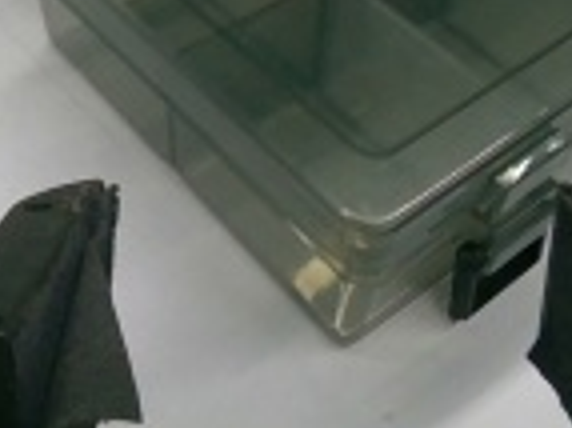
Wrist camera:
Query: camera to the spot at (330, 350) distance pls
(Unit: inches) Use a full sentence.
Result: The distance between the camera and the spot at (330, 350) comes out to 10.9 inches.
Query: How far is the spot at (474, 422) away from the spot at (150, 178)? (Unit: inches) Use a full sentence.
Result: The actual distance between the spot at (474, 422) and the spot at (150, 178) is close to 5.5 inches.
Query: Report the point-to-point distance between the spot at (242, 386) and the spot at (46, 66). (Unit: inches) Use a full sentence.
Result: The straight-line distance between the spot at (242, 386) and the spot at (46, 66) is 6.1 inches.
